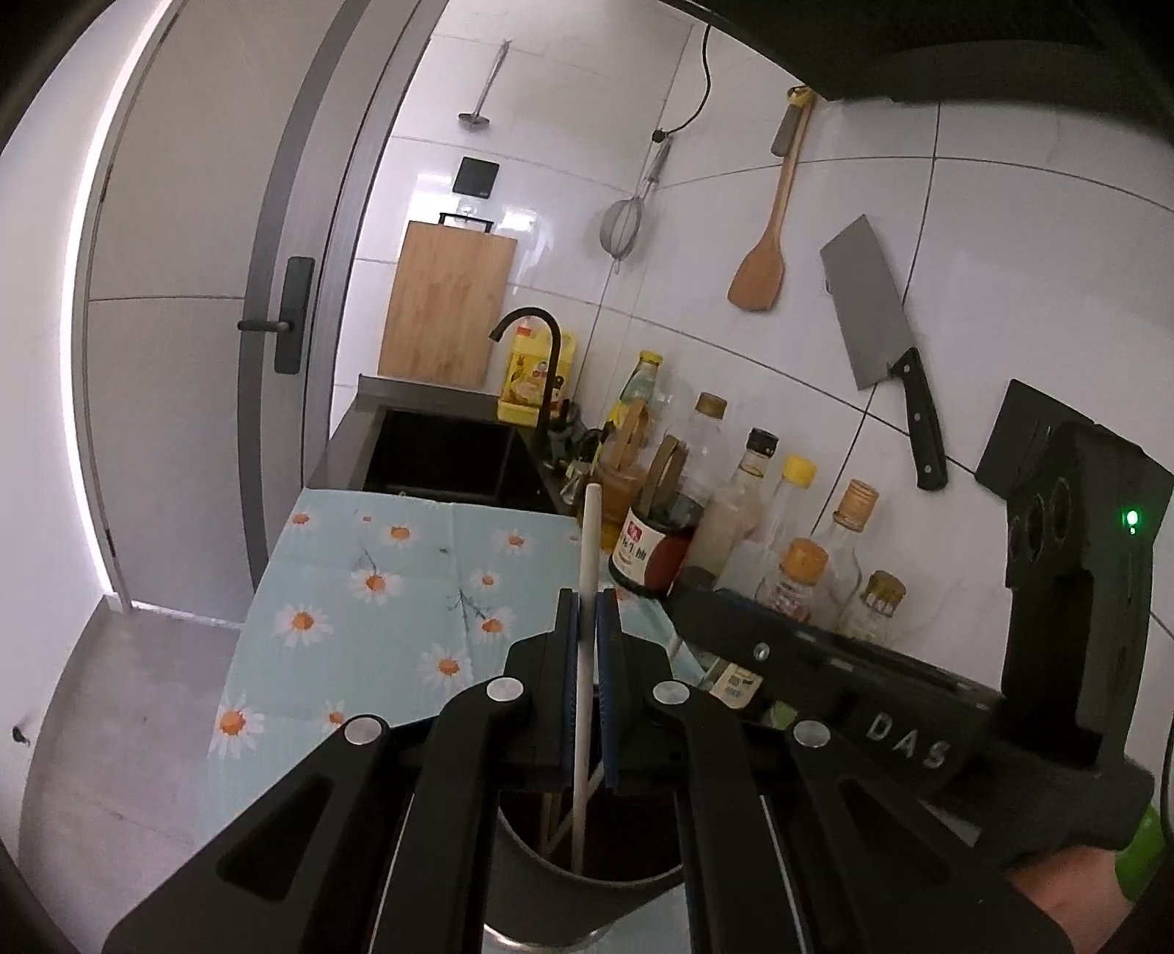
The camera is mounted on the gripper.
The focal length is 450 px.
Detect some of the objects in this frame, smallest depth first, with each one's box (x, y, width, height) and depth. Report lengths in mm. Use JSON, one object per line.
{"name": "glass bottle", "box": [811, 479, 68, 151], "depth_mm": 336}
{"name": "cleaver knife", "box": [821, 215, 126, 276], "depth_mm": 352}
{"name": "glass bottle", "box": [715, 455, 102, 143], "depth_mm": 433}
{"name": "glass bottle", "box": [683, 428, 95, 148], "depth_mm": 464}
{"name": "wooden spatula", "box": [727, 87, 87, 225], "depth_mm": 525}
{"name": "glass bottle", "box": [609, 393, 120, 205], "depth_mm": 532}
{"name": "glass bottle", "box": [594, 398, 57, 155], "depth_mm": 621}
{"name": "glass bottle", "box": [606, 351, 57, 78], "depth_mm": 693}
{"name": "metal ladle", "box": [459, 40, 52, 92], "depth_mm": 723}
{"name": "wooden cutting board", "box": [378, 221, 139, 168], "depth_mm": 911}
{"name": "black sink", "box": [363, 409, 195, 104], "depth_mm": 1007}
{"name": "yellow package", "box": [497, 324, 79, 102], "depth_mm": 1015}

